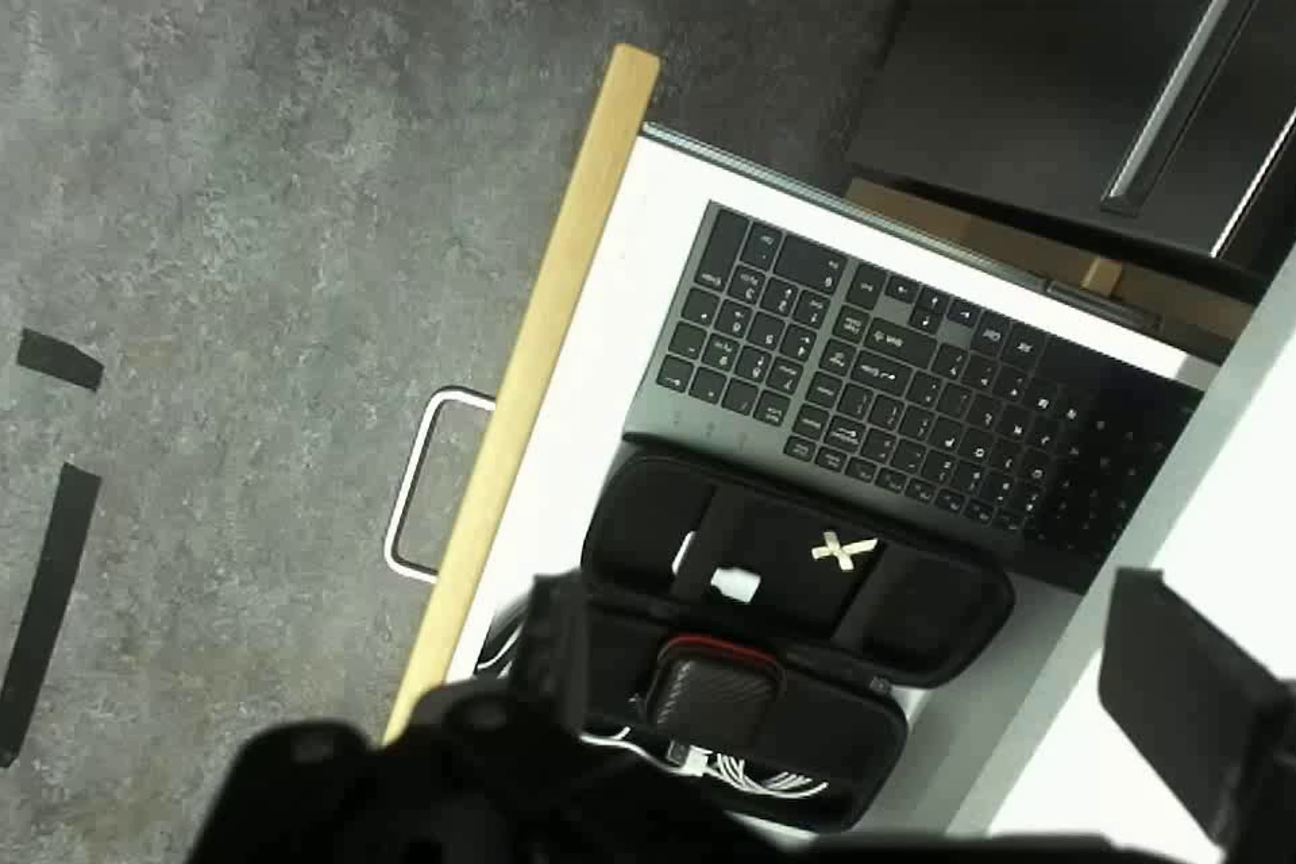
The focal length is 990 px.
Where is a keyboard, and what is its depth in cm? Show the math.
Pixel: (932, 400)
Opposite edges: (880, 490), (956, 296)
Span in the image = √((956 - 880)² + (490 - 296)²) = 208 px
Physical span ≈ 11.1 cm
Depth = focal length × physical span / span in the image = 990 × 11.1 / 208 = 52.8 cm
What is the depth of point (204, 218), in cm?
118.1
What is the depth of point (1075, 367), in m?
0.525
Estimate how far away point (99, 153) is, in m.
1.150
